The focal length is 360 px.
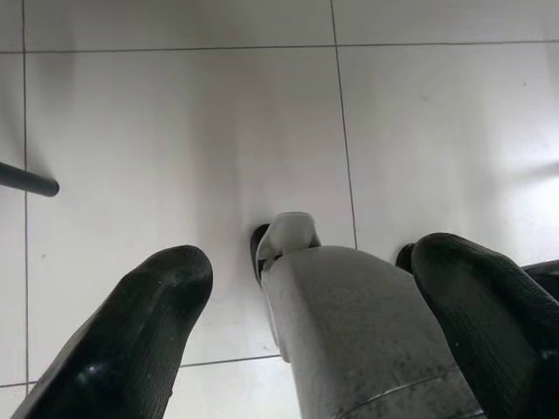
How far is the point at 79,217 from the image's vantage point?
1.964ft

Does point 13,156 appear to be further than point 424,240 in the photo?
Yes

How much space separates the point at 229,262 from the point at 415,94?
1.539 ft

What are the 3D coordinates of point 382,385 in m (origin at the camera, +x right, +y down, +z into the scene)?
(0.028, 0.049, 0.099)

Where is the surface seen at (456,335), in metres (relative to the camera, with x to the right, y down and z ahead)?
(0.041, 0.029, 0.082)

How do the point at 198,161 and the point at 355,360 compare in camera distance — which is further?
the point at 198,161

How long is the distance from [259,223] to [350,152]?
20.9cm

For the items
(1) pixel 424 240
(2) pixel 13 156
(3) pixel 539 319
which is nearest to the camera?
(3) pixel 539 319

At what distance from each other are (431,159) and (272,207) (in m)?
0.312

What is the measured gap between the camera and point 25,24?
0.614 m

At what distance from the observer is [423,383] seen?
0.096 meters

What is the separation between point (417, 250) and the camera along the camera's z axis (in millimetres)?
104

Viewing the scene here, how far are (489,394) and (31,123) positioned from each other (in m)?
0.734

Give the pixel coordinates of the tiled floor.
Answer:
(174, 114)

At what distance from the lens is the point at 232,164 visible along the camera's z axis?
62.4 cm

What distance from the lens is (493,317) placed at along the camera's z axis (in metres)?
0.069

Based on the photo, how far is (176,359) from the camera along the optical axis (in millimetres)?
82

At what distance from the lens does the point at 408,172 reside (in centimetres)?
65.4
